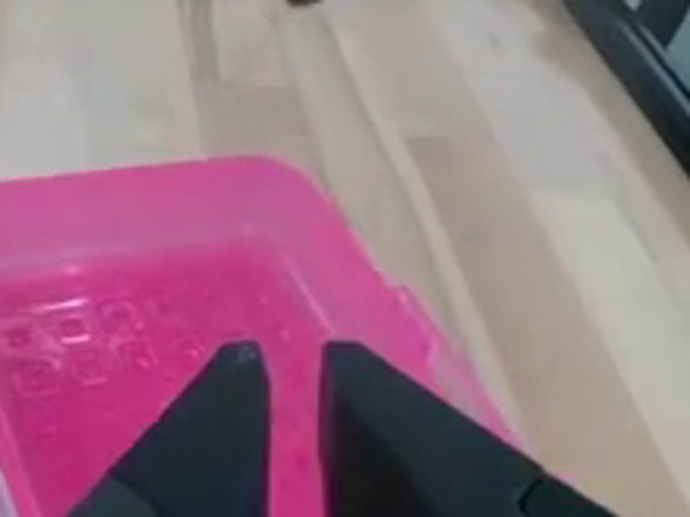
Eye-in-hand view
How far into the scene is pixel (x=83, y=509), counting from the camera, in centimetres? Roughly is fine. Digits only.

7

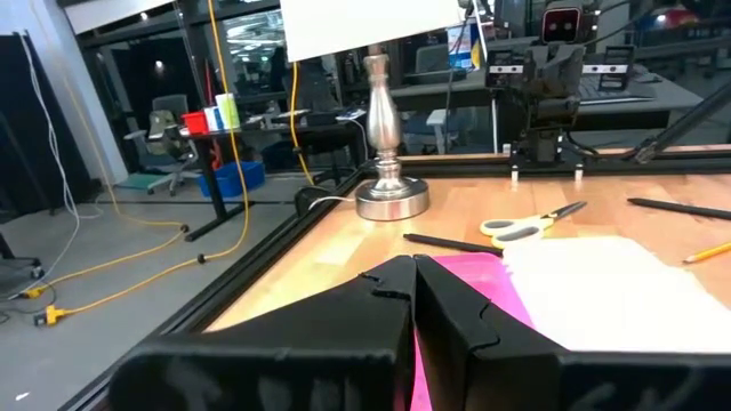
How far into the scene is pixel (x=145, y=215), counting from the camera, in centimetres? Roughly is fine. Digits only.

371

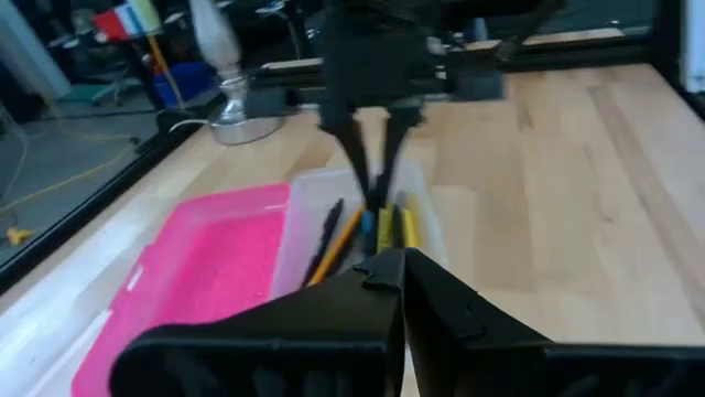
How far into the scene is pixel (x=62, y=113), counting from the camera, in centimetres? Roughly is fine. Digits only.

415

